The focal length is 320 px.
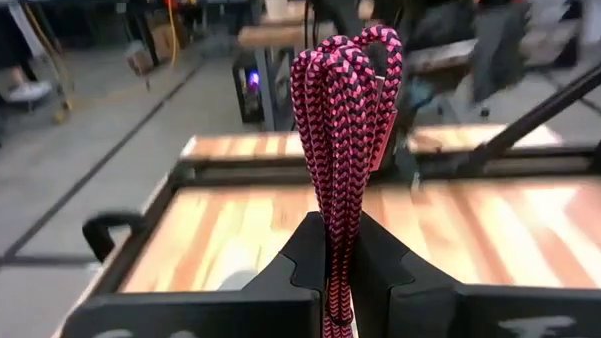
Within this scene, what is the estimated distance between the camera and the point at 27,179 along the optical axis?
221.1cm

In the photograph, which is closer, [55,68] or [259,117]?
[259,117]

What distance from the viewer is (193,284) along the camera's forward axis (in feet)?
1.352

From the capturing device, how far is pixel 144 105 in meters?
3.136

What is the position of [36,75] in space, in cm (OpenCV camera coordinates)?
(-296.7, -105.1, 361.6)

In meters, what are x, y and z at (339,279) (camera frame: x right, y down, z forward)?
(0.011, 0.030, 0.087)

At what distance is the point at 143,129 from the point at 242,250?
2.630 meters

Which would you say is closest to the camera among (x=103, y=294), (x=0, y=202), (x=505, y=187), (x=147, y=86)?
(x=103, y=294)

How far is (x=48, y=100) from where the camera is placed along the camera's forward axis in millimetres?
3320

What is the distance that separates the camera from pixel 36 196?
2.047 meters

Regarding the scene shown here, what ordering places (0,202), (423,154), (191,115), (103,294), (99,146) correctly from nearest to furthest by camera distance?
(103,294), (423,154), (0,202), (99,146), (191,115)

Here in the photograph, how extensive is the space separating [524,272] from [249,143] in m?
0.520

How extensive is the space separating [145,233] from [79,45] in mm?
5378

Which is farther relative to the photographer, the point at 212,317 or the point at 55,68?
the point at 55,68

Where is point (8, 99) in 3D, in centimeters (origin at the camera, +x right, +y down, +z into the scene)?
(-282.0, -67.1, 310.8)

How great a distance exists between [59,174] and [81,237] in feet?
2.686

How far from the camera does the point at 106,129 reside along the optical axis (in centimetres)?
277.8

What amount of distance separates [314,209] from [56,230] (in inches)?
73.49

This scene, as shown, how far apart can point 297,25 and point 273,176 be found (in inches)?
52.95

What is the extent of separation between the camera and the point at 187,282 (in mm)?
416

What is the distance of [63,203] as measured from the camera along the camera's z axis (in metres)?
1.969

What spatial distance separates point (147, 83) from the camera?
145.15 inches
